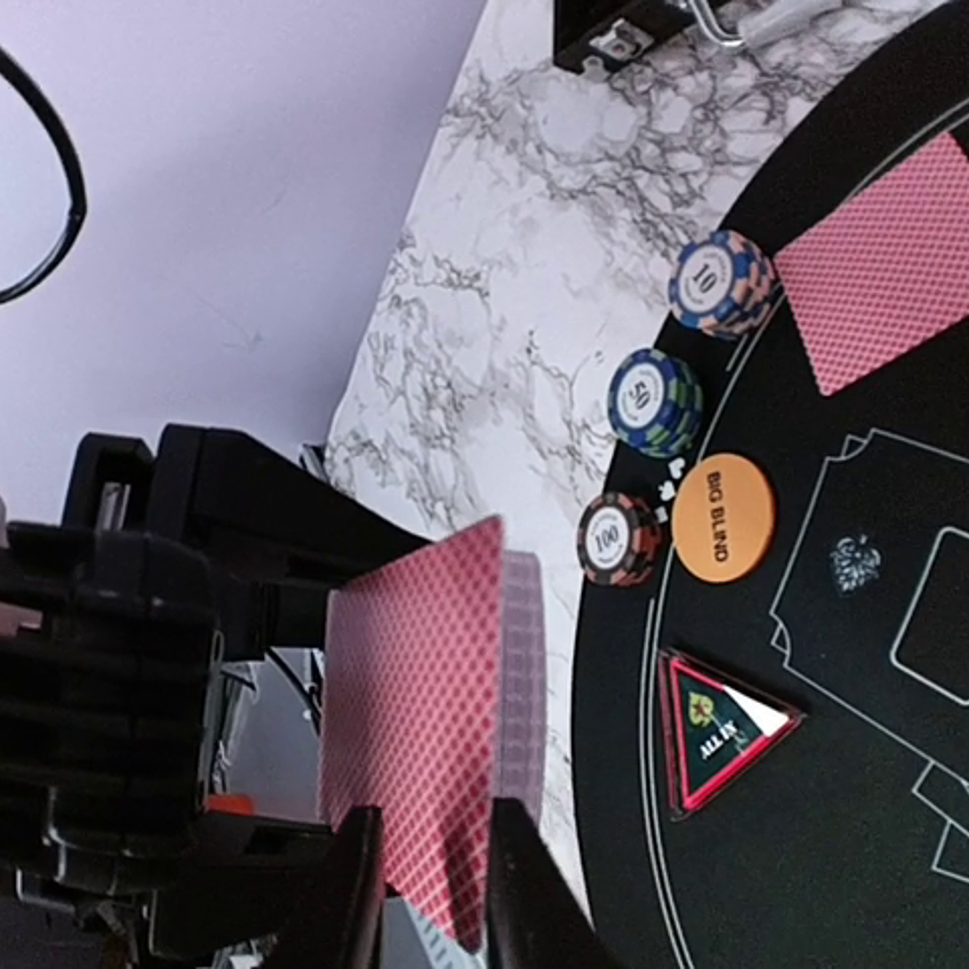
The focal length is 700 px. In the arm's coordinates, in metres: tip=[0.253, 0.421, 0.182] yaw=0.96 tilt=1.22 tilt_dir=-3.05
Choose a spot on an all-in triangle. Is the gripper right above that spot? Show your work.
All-in triangle: at (719, 721)
Going straight down, the gripper lands at: (904, 731)
Error right in the image: about -0.071 m
Error up in the image: about 0.010 m
Image right, in the arm's axes = (cos(yaw), sin(yaw)) = (cos(0.96), sin(0.96)) = (0.574, 0.819)
Image up, in the arm's axes = (-sin(yaw), cos(yaw)) = (-0.819, 0.574)
Move = error right * image right + error up * image up = -0.071 * (0.574, 0.819) + 0.010 * (-0.819, 0.574) = (-0.049, -0.052) m
New position = tip + move = (0.253, 0.421) + (-0.049, -0.052) = (0.204, 0.369) m
Distance to move = sqrt((-0.049)^2 + (-0.052)^2) = 0.071 m
Lined up (within 0.02 m)? 0.071 >= 0.02, so no
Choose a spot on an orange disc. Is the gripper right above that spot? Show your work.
Orange disc: at (723, 509)
Going straight down, the gripper lands at: (904, 731)
Error right in the image: about -0.060 m
Error up in the image: about 0.089 m
Image right, in the arm's axes = (cos(yaw), sin(yaw)) = (cos(0.96), sin(0.96)) = (0.574, 0.819)
Image up, in the arm's axes = (-sin(yaw), cos(yaw)) = (-0.819, 0.574)
Move = error right * image right + error up * image up = -0.060 * (0.574, 0.819) + 0.089 * (-0.819, 0.574) = (-0.107, 0.002) m
New position = tip + move = (0.253, 0.421) + (-0.107, 0.002) = (0.146, 0.423) m
Distance to move = sqrt((-0.107)^2 + 0.002^2) = 0.107 m
Lined up (within 0.02 m)? 0.107 >= 0.02, so no
